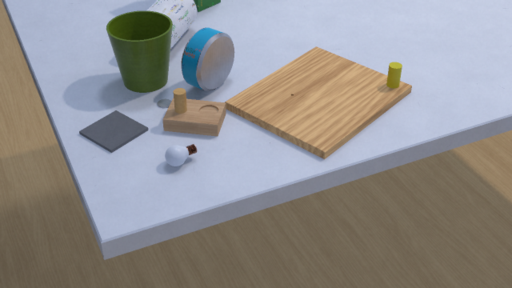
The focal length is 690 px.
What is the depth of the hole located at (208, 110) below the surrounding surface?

0.3 cm

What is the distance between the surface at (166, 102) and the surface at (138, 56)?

7.4 cm

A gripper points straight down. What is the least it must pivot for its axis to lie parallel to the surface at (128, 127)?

90 deg

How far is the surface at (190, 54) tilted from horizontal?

55 deg

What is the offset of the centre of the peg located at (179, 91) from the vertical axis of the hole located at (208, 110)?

3.7 cm

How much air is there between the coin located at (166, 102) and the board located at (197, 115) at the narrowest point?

0.8 cm

